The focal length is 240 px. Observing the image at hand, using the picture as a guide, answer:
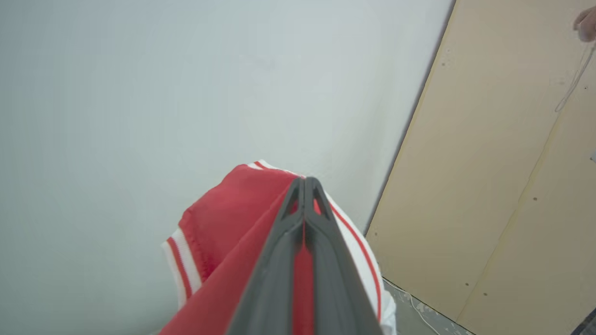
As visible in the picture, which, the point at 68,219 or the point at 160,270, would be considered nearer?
the point at 68,219

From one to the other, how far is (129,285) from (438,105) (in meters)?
1.058

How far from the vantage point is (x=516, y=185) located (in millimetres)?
751

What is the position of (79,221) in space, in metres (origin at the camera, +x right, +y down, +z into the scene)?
(-0.319, 0.080, 0.337)

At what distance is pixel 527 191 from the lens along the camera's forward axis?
2.411 ft

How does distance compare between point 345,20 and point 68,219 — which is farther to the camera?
point 345,20

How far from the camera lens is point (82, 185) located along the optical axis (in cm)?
32.8

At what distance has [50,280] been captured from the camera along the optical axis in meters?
0.331

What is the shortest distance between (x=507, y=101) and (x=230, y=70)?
0.896 metres

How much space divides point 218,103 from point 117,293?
0.381 m

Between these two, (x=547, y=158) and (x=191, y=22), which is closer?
(x=191, y=22)

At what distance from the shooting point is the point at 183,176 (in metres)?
0.434

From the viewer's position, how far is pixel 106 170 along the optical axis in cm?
34.4

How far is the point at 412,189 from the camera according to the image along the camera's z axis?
94.1 cm

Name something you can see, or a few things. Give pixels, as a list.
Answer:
- red cloth [219,225]

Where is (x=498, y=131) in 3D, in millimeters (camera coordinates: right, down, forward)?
(689, -123, 777)

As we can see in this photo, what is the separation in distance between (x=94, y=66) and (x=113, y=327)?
1.470 feet

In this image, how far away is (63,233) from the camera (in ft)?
1.073
